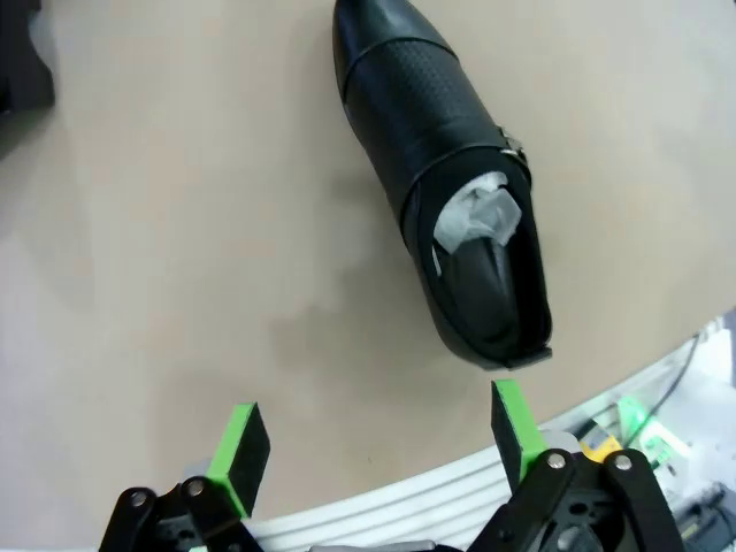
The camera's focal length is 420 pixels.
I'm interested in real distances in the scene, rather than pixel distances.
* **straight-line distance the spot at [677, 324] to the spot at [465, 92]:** 29.9 cm.
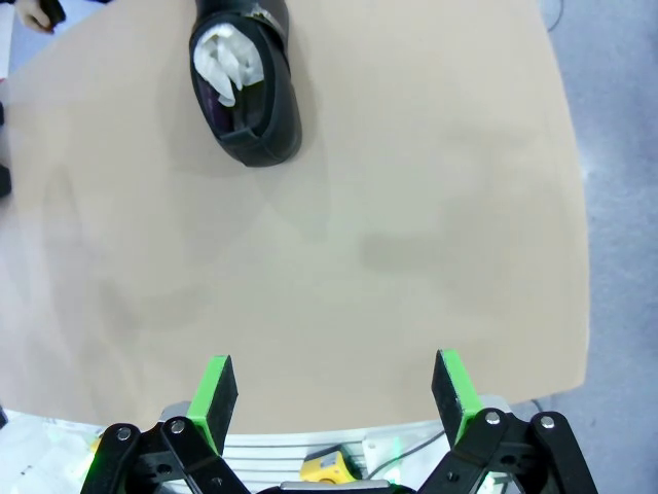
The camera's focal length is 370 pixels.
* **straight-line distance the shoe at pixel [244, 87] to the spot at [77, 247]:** 32.3 cm.
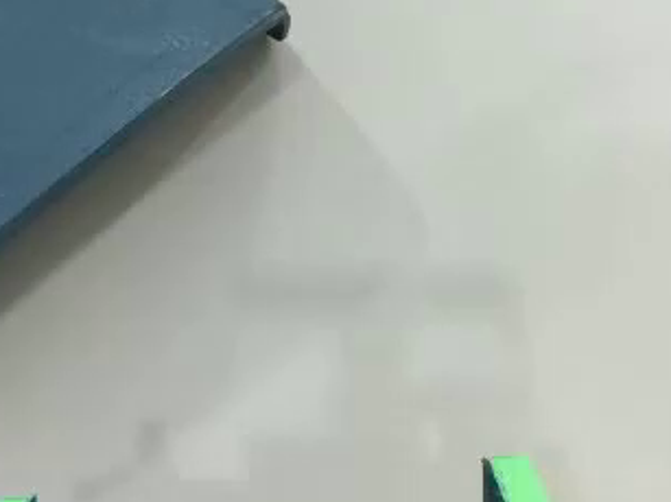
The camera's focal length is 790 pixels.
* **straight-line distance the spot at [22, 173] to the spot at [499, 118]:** 14.8 cm.
